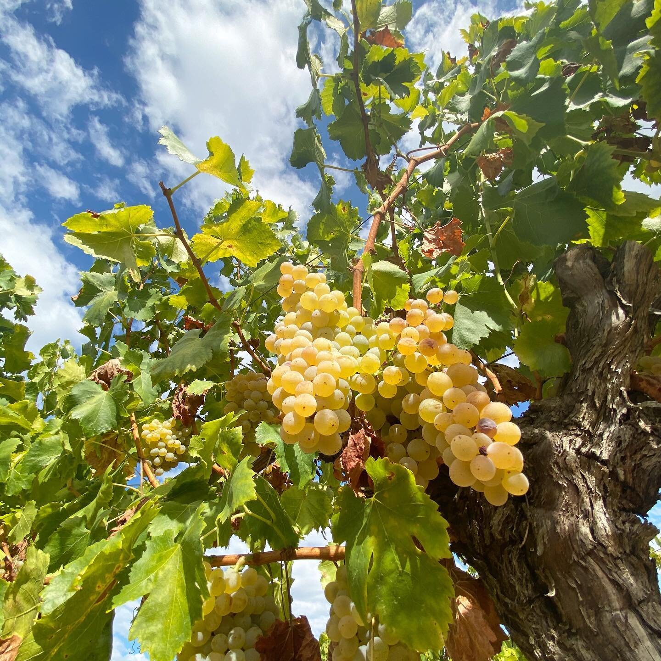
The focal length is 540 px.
For the grape cluster @ (389, 387), the width is 160mm.
The distance separating the small grape bunch @ (250, 405) and the grape cluster @ (389, 387) is roughly 239mm.
The estimated width of the ripe grape bunch @ (315, 361) is 82mm.
Of the grape cluster @ (389, 387) and the green grape leaf @ (397, 556), the object with the longer maximum extent is the grape cluster.
